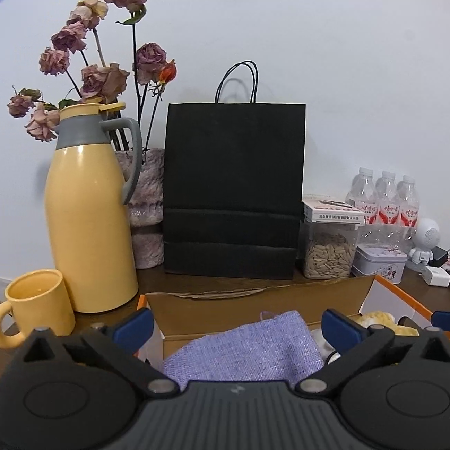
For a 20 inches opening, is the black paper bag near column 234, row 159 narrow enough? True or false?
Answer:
True
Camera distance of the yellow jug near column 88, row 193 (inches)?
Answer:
11.8 inches
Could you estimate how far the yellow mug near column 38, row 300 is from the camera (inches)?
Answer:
9.5 inches
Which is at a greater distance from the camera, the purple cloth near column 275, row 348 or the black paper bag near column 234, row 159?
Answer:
The black paper bag
